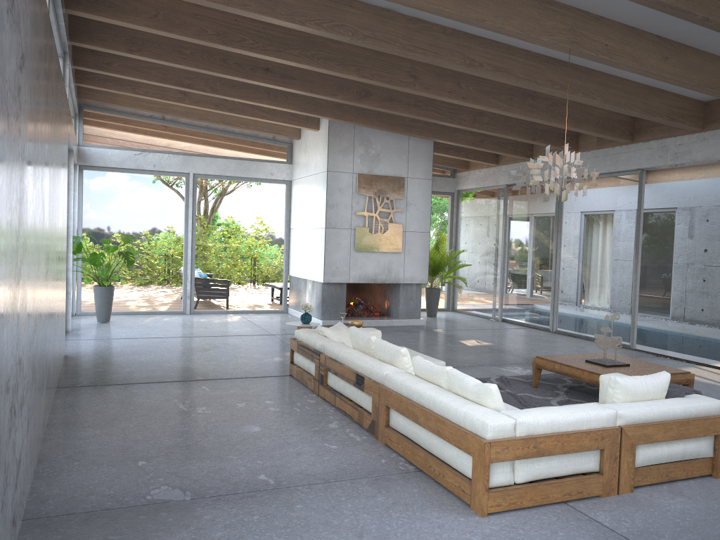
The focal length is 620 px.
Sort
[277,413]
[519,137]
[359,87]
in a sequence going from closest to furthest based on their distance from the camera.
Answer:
[277,413] → [359,87] → [519,137]

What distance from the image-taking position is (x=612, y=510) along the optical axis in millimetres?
3573

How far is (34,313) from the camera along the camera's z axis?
3692mm

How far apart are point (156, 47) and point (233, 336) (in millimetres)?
4166

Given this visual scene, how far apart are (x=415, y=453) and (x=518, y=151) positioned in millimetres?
8396

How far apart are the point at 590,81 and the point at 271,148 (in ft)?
21.9

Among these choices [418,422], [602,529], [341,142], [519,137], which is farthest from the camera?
[341,142]

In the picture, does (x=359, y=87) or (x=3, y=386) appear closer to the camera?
(x=3, y=386)

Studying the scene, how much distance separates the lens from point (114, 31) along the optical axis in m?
7.59

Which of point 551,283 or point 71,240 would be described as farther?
point 551,283

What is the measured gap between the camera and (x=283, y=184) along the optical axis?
1256 centimetres

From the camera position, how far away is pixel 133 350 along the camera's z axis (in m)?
7.98

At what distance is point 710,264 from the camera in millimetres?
12898

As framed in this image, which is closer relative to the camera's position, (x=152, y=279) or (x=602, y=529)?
(x=602, y=529)

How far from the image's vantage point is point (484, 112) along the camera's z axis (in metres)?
9.70

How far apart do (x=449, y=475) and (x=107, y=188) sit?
951cm

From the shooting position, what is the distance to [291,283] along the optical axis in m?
12.6

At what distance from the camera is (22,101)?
291cm

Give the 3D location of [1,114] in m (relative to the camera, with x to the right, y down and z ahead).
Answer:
(-1.32, -0.58, 2.31)

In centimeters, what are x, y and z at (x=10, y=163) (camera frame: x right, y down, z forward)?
(-144, -44, 257)

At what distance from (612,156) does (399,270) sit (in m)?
4.00

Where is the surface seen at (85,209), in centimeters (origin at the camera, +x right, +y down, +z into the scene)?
(-492, -108, 1117)

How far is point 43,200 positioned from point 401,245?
763 centimetres
